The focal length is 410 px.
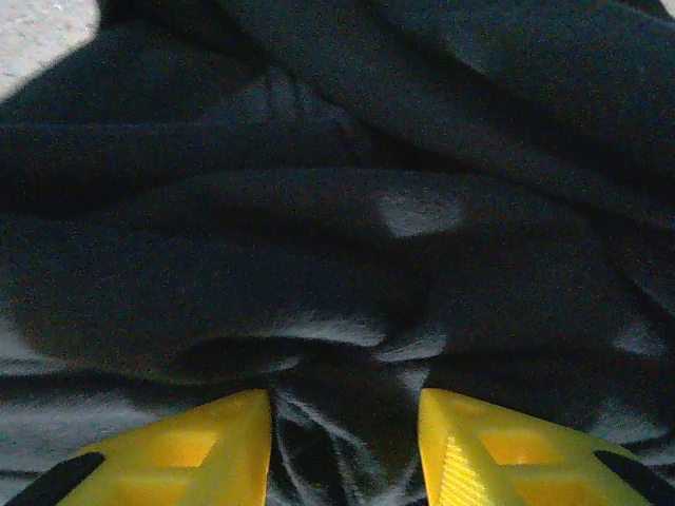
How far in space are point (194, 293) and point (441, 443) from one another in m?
0.051

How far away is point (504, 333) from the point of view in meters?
0.080

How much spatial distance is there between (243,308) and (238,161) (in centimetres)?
3.0

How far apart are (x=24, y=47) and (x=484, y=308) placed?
308 mm

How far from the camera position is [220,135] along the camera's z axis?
82 mm

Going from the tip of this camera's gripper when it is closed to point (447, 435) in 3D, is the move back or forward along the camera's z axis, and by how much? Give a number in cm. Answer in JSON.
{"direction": "back", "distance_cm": 2.2}

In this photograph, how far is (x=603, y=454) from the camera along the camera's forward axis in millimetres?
62

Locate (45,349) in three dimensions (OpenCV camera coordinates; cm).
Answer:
(-4.7, 1.5, 6.5)

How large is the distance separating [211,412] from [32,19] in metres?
0.295

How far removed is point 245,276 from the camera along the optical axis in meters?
0.071

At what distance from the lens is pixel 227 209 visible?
7.7 cm

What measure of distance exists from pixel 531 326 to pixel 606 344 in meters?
0.017

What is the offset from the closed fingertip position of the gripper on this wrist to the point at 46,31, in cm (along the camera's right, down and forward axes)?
(-17.9, -17.2, 15.5)

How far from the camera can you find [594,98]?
7.9cm

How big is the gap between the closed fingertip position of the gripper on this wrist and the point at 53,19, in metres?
0.295

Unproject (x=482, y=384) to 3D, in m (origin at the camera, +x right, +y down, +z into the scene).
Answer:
(0.029, 0.026, 0.083)

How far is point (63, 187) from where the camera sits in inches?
3.03

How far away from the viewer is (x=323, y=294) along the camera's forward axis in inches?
2.90

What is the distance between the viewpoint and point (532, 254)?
0.272 feet

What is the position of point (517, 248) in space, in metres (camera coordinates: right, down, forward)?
(0.036, -0.002, 0.083)

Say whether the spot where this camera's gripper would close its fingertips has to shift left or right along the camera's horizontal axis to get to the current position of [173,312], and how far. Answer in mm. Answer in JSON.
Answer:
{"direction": "left", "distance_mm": 29}
